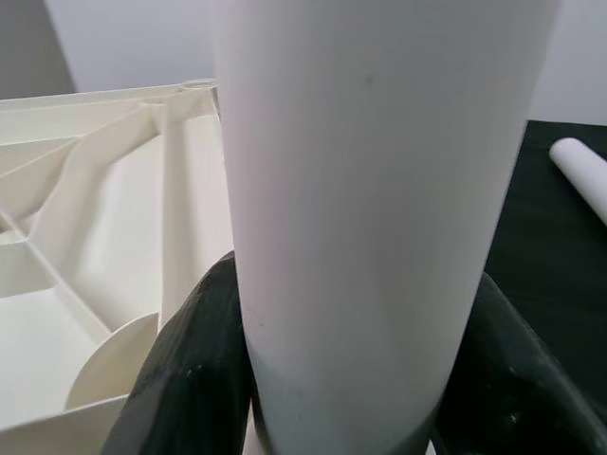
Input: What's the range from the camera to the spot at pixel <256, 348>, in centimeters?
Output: Looking through the camera, the spot at pixel <256, 348> is about 5.9 cm away.
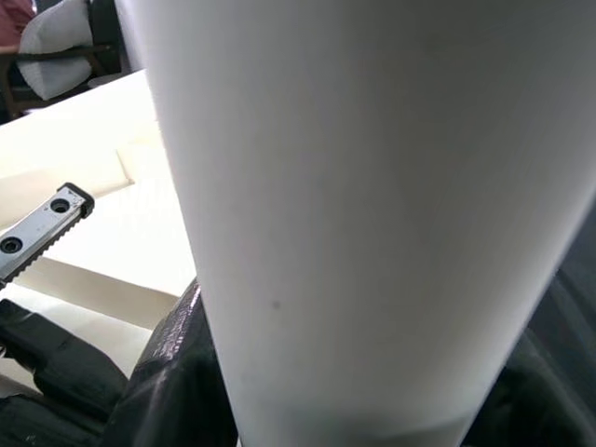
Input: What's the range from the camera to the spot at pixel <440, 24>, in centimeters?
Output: Looking through the camera, the spot at pixel <440, 24> is about 3.4 cm away.
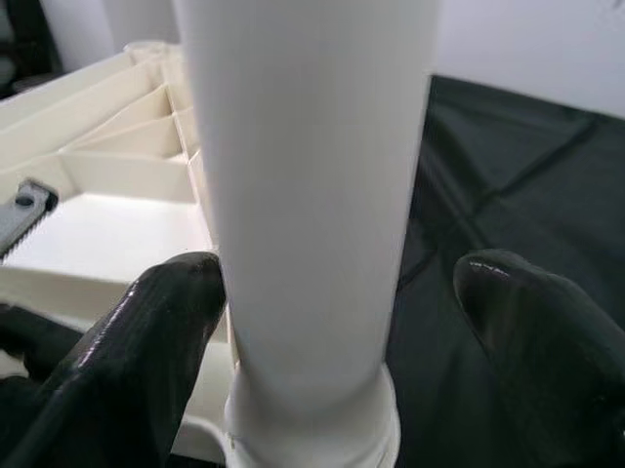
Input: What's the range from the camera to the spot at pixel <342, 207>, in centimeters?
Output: Looking through the camera, the spot at pixel <342, 207> is about 5.6 cm away.
